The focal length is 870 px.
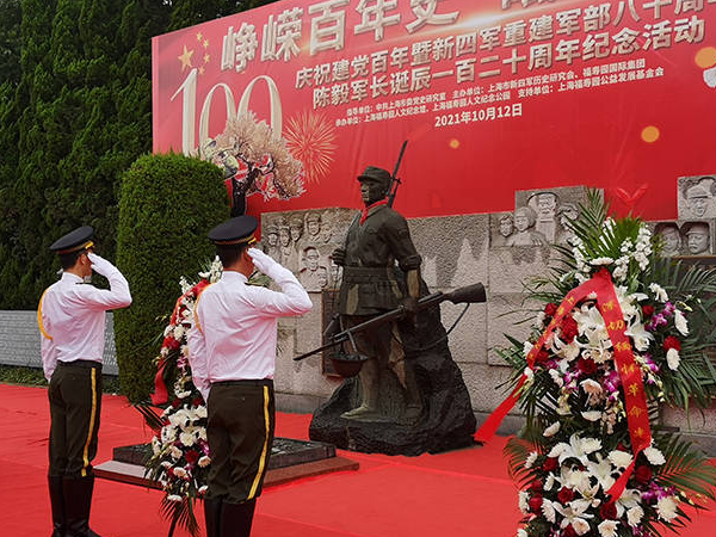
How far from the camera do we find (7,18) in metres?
19.6

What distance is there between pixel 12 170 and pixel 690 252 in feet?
42.8

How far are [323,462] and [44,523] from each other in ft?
7.43

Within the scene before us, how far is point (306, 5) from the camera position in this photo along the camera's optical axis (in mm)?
11593

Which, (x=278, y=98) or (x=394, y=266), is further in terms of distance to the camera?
(x=278, y=98)

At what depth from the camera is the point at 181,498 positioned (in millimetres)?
4814

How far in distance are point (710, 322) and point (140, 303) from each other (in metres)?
8.47

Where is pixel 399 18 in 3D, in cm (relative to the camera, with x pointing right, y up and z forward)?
(49, 298, 1054)

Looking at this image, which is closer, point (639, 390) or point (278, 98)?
point (639, 390)

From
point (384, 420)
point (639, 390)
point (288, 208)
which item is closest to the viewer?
point (639, 390)

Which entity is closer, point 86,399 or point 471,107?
point 86,399

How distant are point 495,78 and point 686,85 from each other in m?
2.08

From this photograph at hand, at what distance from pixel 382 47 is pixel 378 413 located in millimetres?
4762

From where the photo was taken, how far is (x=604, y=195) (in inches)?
338

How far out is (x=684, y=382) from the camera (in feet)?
10.9

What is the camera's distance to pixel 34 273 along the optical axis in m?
16.1

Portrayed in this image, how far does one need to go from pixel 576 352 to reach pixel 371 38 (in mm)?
8164

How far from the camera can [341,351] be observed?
7716 millimetres

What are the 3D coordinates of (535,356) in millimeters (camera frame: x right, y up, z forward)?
(680, -338, 3370)

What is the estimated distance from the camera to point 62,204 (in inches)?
598

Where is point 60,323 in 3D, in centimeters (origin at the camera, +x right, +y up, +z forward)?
(-169, -32, 492)

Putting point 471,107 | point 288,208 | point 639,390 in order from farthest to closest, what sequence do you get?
point 288,208, point 471,107, point 639,390

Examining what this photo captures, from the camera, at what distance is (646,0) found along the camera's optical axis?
8.55 m
